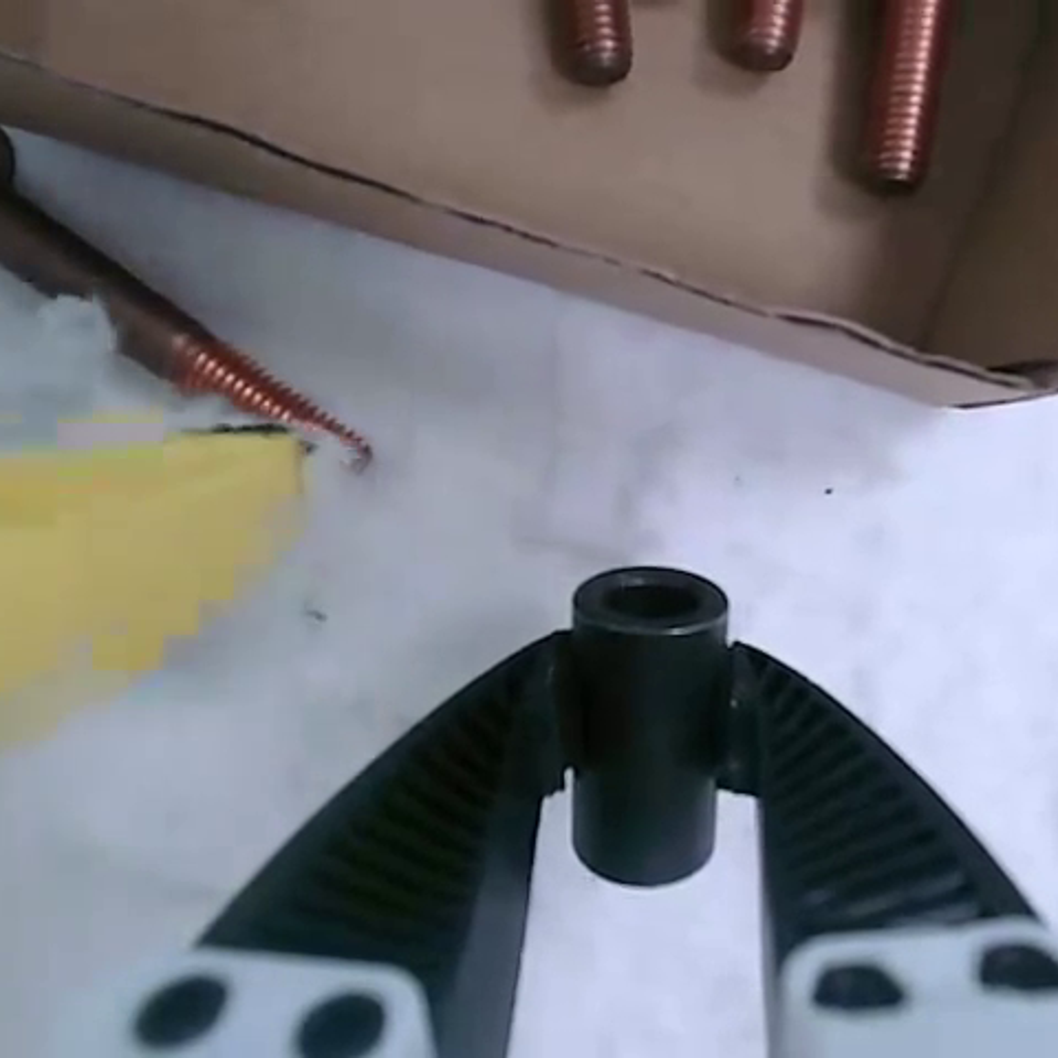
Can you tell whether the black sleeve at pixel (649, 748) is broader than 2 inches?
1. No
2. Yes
1
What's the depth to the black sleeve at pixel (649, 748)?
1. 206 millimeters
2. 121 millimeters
2
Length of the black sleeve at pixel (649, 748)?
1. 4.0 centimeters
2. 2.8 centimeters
1
